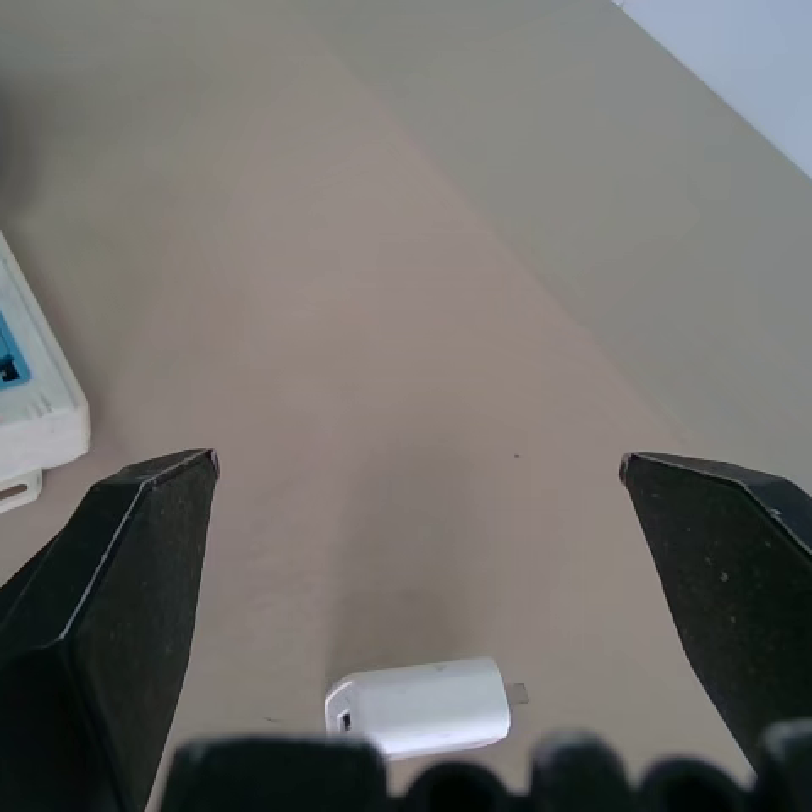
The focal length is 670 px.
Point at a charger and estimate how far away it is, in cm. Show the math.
Position in the image: (416, 706)
Opposite edges: (421, 666), (432, 755)
Apparent span = sqrt((432 - 421)**2 + (755 - 666)**2) = 90 px
True span ~ 2.6 cm
Distance = focal length * true span / apparent span = 670 * 2.6 / 90 = 19.4 cm
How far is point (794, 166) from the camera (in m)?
0.55
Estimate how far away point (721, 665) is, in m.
0.08
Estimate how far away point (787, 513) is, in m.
0.07
